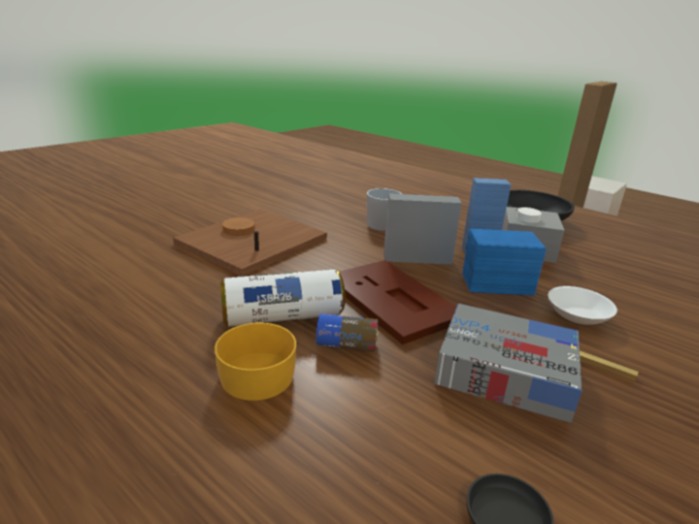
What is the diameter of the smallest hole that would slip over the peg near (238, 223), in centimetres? 5 cm
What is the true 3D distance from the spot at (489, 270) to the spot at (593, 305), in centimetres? 13 cm
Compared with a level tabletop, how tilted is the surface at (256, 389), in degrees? 84 degrees
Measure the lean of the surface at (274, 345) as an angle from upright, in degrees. 6 degrees
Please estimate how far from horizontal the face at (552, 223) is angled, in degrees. 1 degree
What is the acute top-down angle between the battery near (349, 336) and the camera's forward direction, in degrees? 85 degrees
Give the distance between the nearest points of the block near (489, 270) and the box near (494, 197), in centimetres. 7 cm
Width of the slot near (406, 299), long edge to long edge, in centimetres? 2 cm
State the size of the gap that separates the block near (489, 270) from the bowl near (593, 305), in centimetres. 2 cm
